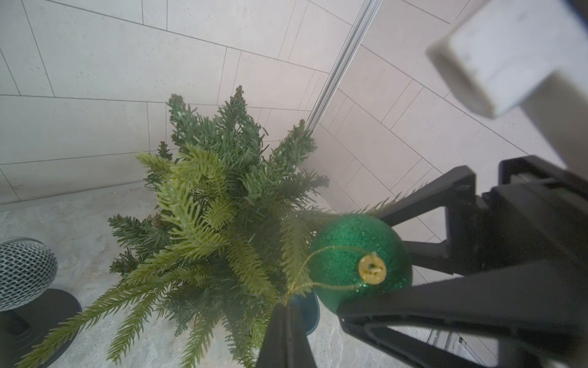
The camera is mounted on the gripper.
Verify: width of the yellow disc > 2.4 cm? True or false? false
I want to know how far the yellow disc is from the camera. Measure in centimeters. 9.9
